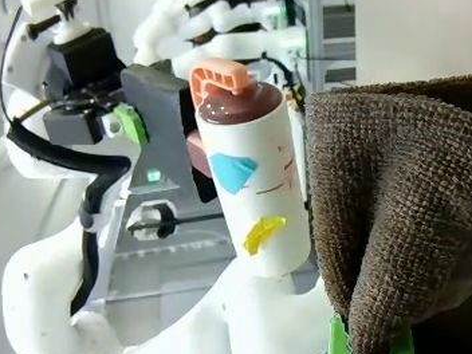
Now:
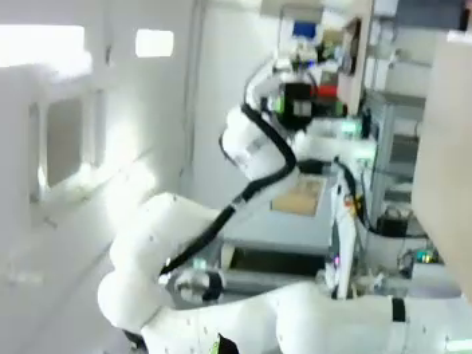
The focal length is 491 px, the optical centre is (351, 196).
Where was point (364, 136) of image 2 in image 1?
[289, 19]
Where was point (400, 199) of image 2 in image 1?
[344, 77]
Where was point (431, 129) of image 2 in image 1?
[367, 40]
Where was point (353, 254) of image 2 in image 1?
[303, 147]
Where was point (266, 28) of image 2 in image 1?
out of view
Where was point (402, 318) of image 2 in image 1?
hidden
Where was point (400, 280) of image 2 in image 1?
hidden
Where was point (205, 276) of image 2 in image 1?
[156, 213]
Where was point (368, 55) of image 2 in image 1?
out of view
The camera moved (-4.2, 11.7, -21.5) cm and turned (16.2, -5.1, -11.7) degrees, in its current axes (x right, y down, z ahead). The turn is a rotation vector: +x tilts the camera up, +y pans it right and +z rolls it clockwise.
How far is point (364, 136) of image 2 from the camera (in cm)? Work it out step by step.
Same point in image 1: (289, 19)
Lens distortion: too large to triangulate
Depth ≈ 261.2 cm
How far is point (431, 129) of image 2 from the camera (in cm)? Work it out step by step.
Same point in image 1: (367, 40)
Lens distortion: too large to triangulate
Depth ≈ 92.6 cm
